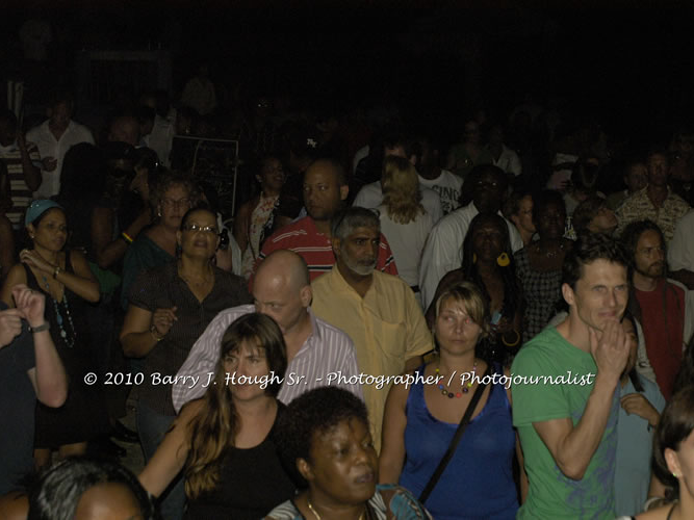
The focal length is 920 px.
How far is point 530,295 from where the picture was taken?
255 inches

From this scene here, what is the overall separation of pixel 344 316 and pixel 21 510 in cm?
259

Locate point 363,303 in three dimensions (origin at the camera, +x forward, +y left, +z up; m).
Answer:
(5.14, -0.09, -0.24)

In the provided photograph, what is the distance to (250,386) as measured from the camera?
3642mm

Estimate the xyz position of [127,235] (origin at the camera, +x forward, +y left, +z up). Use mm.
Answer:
(6793, 1627, 181)

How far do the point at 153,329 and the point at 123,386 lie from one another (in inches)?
93.7

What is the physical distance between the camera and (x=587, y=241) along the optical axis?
3.77 meters

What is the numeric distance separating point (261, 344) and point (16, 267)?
2.10 metres

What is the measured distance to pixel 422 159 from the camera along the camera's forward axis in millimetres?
9475

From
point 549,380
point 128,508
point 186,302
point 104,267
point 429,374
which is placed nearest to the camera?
point 128,508

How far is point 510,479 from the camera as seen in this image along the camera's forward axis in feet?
13.2

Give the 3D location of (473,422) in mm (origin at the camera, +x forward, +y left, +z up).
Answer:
(4024, -556, -713)

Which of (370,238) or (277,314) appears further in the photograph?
(370,238)

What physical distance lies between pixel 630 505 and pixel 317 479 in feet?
5.10

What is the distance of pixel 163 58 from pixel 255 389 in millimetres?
11583

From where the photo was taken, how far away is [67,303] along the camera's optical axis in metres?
5.39

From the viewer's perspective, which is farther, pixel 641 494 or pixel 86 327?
pixel 86 327

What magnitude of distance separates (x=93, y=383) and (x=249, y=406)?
6.51ft

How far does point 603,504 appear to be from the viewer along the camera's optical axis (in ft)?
12.1

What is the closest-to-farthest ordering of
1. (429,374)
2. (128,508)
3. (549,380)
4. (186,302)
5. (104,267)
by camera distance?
(128,508), (549,380), (429,374), (186,302), (104,267)

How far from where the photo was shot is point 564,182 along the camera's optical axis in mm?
10307

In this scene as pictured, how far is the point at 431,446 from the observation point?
4.00m

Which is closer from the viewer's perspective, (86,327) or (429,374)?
(429,374)
